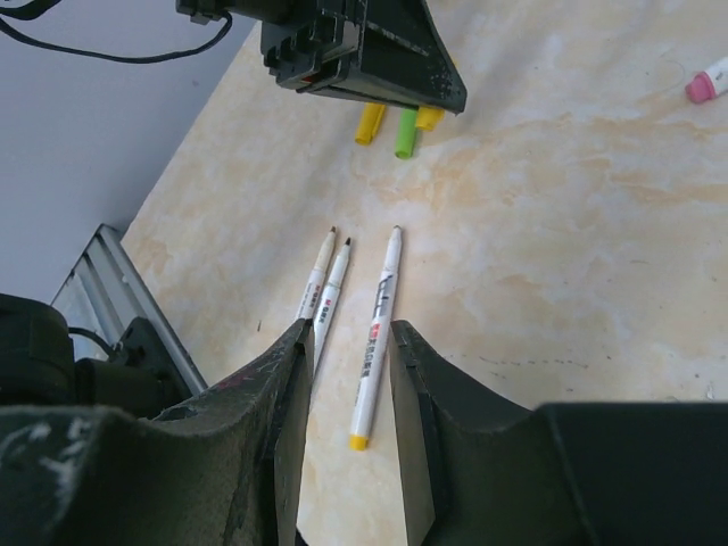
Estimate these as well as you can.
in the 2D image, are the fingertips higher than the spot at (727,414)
Yes.

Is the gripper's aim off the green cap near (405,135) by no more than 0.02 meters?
no

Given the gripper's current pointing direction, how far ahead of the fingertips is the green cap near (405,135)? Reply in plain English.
0.18 meters in the pointing direction.

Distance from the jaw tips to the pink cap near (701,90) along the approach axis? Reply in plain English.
0.11 meters along the approach axis.

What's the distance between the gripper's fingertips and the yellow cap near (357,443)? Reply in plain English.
I'd put it at 0.11 meters.

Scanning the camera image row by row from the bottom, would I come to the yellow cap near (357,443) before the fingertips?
Yes.

